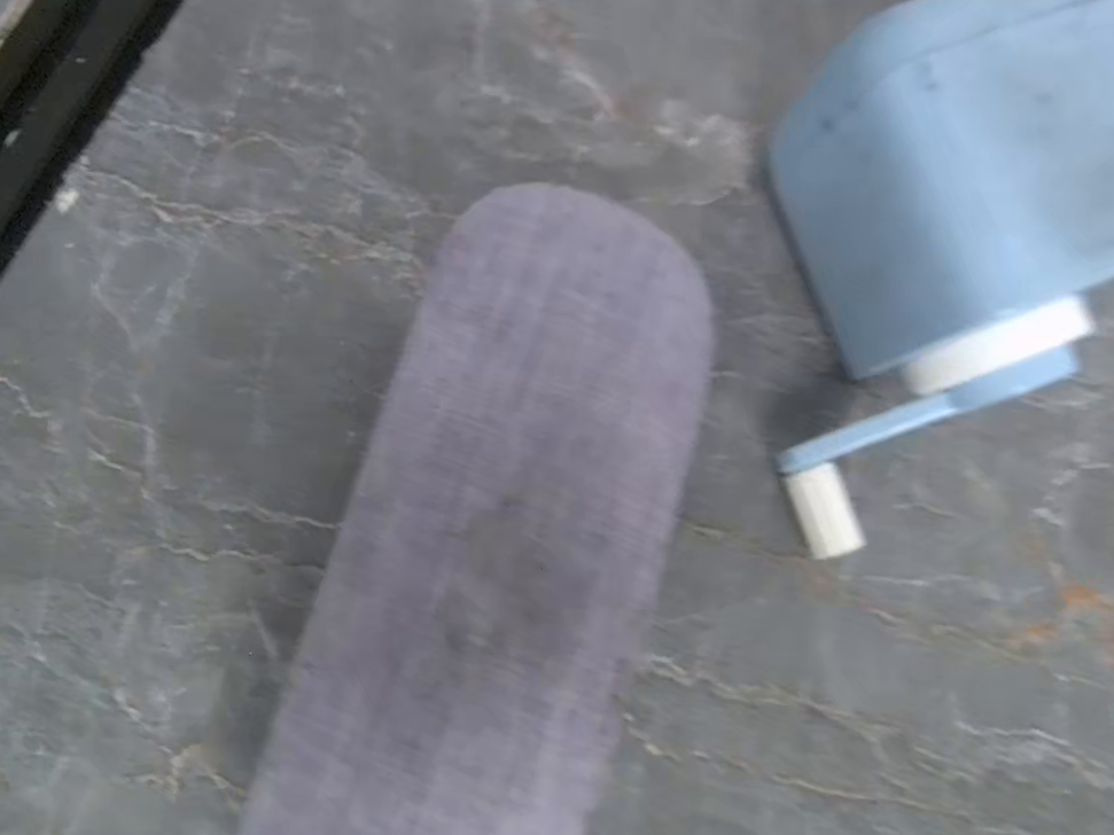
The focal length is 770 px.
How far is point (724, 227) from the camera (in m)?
0.196
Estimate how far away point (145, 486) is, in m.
0.171
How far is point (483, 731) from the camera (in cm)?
13.8
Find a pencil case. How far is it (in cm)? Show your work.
Pixel: (475, 609)
Edges: (322, 581), (625, 674)
Apparent size = √((625 - 322)² + (674 - 581)²) = 317 px
Actual size ≈ 5.8 cm
Depth = focal length · actual size / apparent size = 770 · 5.8 / 317 = 14.1 cm
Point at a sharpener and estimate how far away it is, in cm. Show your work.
Pixel: (1034, 145)
Edges: (842, 45), (1077, 348)
Apparent size = √((1077 - 842)² + (348 - 45)²) = 383 px
Actual size ≈ 7.4 cm
Depth = focal length · actual size / apparent size = 770 · 7.4 / 383 = 14.9 cm
